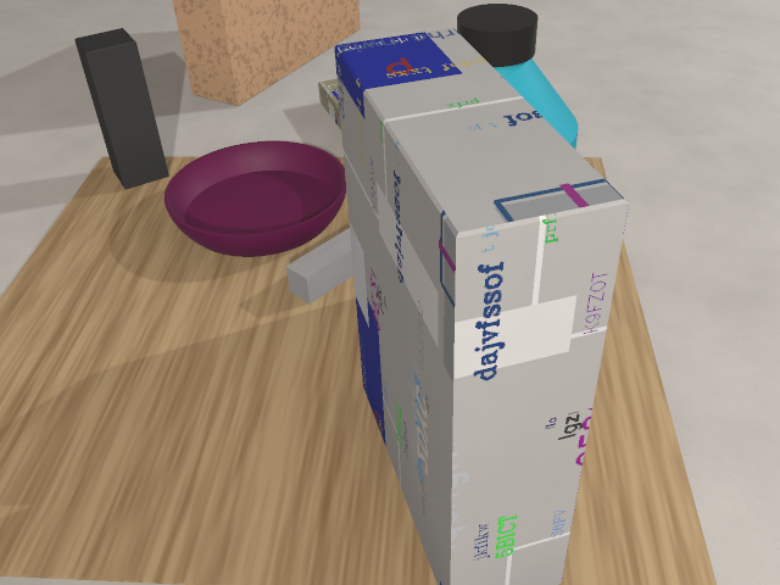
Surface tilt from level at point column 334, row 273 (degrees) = 90
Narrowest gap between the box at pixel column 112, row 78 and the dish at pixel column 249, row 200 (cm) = 2.7
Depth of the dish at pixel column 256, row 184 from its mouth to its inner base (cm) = 1.6
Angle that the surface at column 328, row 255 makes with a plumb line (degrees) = 89
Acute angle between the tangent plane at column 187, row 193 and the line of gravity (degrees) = 29
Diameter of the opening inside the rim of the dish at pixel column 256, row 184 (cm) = 9.9
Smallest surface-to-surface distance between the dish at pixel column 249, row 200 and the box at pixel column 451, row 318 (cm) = 10.4
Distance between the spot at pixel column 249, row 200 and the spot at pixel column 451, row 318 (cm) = 30.3
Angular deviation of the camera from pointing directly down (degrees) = 51
